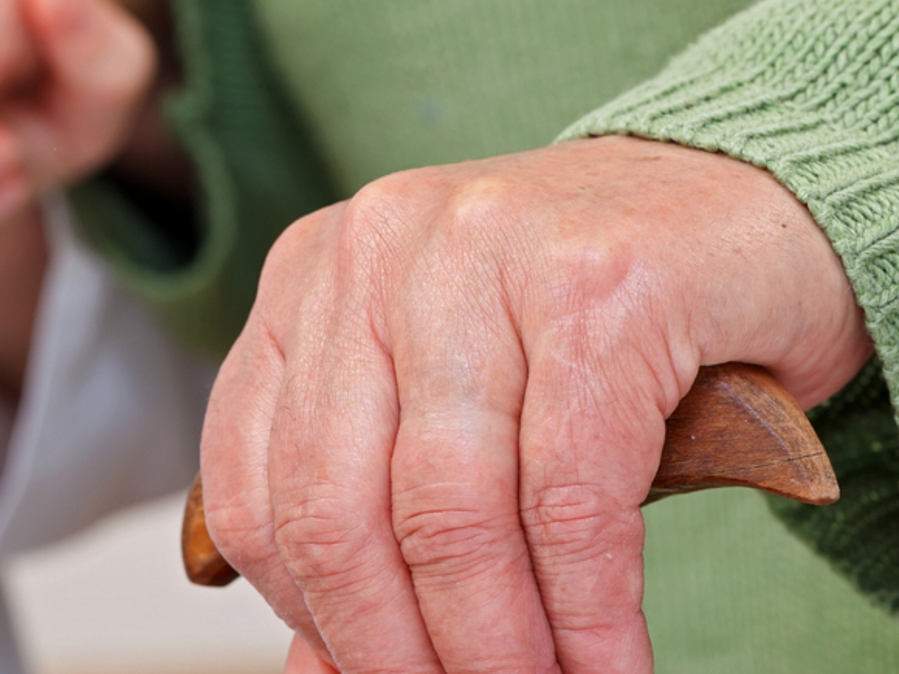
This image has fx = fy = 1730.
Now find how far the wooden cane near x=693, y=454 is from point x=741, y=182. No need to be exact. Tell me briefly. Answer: approx 5 cm
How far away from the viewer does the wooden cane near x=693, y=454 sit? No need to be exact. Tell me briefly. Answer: 33 cm from the camera.
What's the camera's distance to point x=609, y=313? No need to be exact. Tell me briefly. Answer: 32 cm.
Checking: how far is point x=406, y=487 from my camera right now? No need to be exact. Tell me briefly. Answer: Somewhere near 32 cm.
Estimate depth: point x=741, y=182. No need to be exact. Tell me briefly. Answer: Approximately 33 cm.
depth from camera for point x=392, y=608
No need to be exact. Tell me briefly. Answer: It's about 33 cm away.
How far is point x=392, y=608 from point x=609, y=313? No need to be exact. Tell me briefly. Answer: Just about 7 cm.
